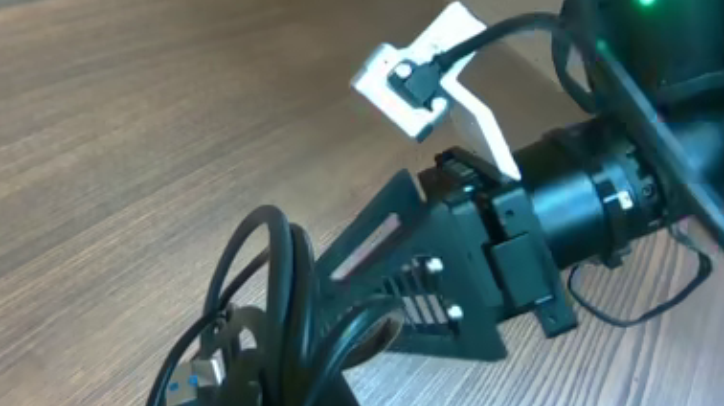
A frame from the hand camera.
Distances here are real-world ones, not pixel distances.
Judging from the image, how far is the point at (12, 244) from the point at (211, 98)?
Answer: Somewhere around 23.5 cm.
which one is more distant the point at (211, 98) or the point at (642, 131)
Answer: the point at (211, 98)
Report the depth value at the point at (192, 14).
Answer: 63.1 cm or so.
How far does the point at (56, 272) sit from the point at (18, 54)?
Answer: About 21.2 cm, straight-line.
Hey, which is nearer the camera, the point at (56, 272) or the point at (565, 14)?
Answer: The nearer one is the point at (565, 14).
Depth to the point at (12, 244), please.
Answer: About 39.3 cm.
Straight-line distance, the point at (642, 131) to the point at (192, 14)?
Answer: Close to 50.6 cm.
